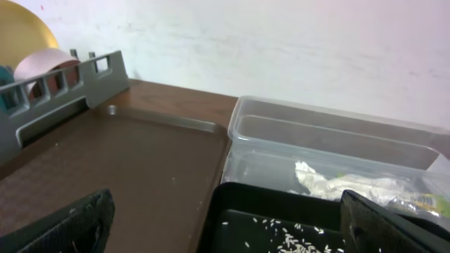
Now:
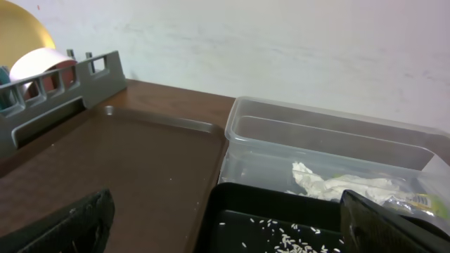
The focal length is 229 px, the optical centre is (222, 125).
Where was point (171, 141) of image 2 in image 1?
[174, 141]
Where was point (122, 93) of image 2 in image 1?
[125, 92]
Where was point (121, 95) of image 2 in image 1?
[125, 95]
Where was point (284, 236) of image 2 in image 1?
[287, 236]
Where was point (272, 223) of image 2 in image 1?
[275, 222]
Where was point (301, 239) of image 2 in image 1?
[304, 239]
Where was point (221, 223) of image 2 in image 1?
[223, 223]
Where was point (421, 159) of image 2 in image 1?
[426, 159]
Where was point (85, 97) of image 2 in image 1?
[88, 97]
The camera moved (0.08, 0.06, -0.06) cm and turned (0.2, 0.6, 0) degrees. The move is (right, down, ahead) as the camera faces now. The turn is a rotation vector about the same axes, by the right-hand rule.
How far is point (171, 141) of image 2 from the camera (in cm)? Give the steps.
Match in image 1: (174, 141)
Lens distortion: small
With the camera's turn undone = (174, 141) rotated by (-0.2, -0.6, 0) degrees = (171, 142)
Shift in y = 142 - 141 = 1 px, too small to triangulate
Estimated depth ≈ 41.8 cm
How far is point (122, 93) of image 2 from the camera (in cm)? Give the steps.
Match in image 1: (125, 92)
Lens distortion: small
With the camera's turn undone = (125, 92) rotated by (-0.2, -0.6, 0) degrees = (122, 93)
Shift in x = 122 - 122 = 0 px, too small to triangulate
Estimated depth ≈ 58.1 cm
